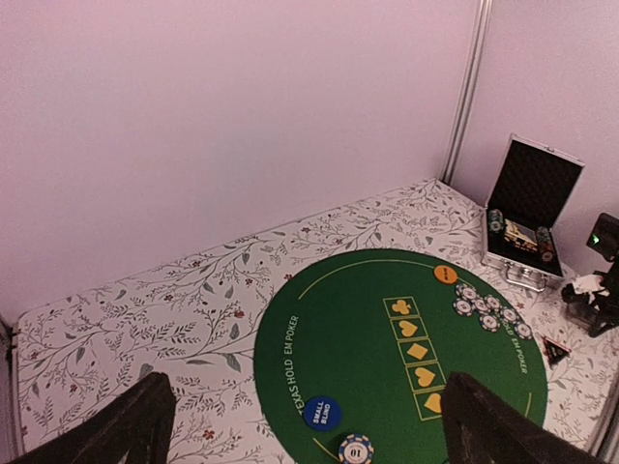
> I'm aiming for the chip at (355, 449): left or right from here?
right
> In the hand cam, gripper up or down to aim squarely at the chip at (355, 449)?
down
> Determine if the end effector, advanced 20 centimetres along its pointing direction, would still be short of the chip at (355, 449).
nope
